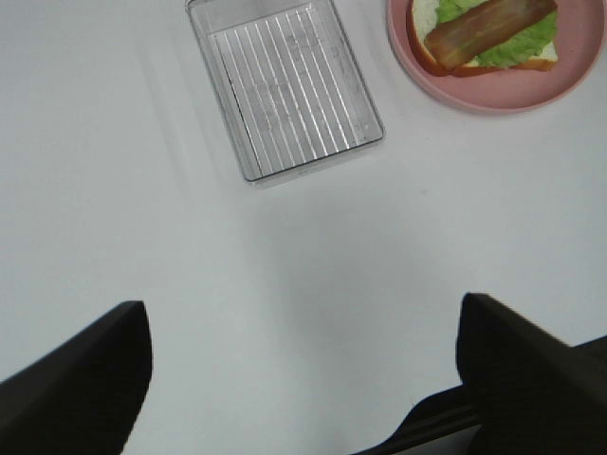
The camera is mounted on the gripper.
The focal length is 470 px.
> State the up/down offset of the bacon strip from the gripper's pointing line in the gripper's own frame. Use m.
up 0.08
> Tell me how far into the scene the plate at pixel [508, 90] sits, measured from the camera. Use m. Leave out the unit.
0.46
> In the gripper's frame, what is the left/right and up/down move toward the plate in m?
right 0.21; up 0.01
